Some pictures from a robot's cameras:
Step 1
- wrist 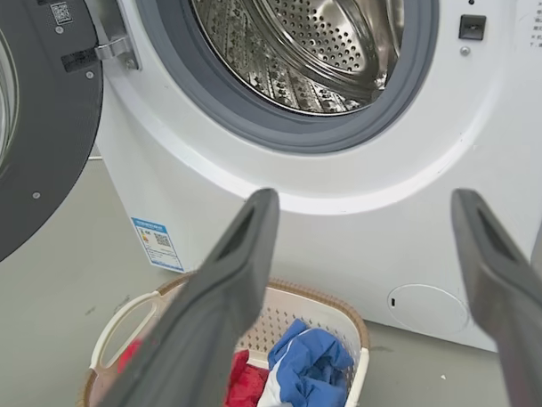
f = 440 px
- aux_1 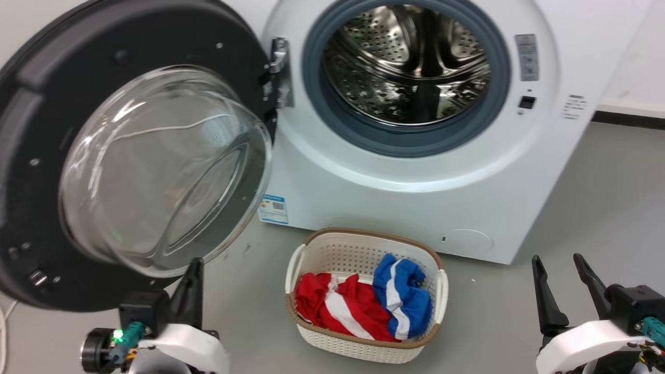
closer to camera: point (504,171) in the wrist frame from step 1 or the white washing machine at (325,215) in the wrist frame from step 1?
Point (504,171) in the wrist frame from step 1.
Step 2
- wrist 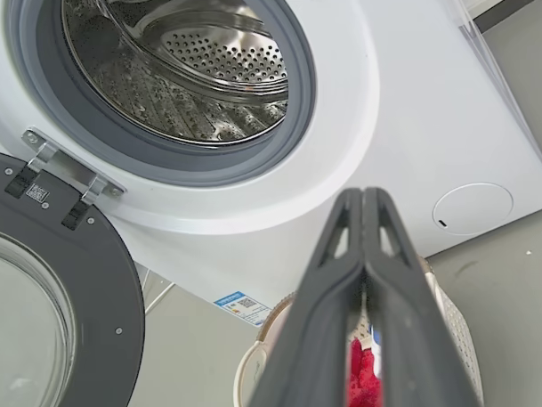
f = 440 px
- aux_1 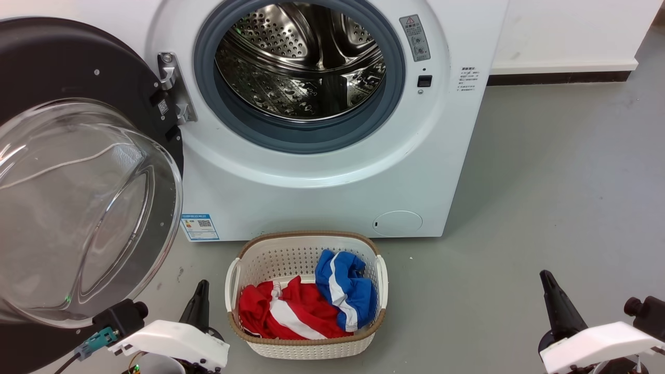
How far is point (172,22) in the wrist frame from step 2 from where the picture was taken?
Roughly 88 cm.
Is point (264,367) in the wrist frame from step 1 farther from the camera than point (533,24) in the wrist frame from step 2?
No.
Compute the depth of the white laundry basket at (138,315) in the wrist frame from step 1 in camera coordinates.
Roughly 62 cm.
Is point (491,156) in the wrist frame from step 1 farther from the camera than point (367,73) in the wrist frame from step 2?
No.
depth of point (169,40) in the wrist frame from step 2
Roughly 91 cm.
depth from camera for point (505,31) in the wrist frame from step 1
Roughly 35 cm.
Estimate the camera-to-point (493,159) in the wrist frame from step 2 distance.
Roughly 52 cm.
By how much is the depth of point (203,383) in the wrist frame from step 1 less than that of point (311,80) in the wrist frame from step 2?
43 cm.
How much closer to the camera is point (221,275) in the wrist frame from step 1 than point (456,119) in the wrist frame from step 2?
40 cm.
